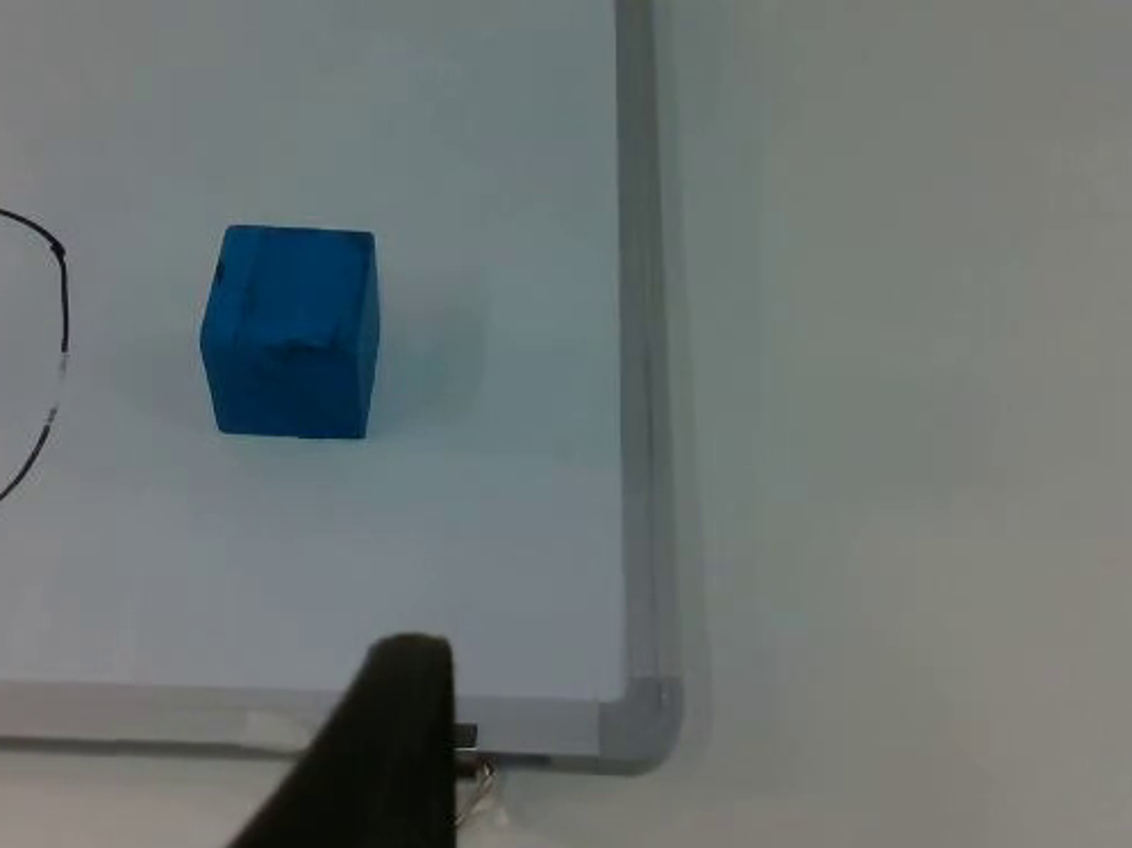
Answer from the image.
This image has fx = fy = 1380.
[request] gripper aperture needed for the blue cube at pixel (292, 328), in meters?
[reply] 0.058
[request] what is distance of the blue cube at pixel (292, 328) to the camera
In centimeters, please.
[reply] 42.7
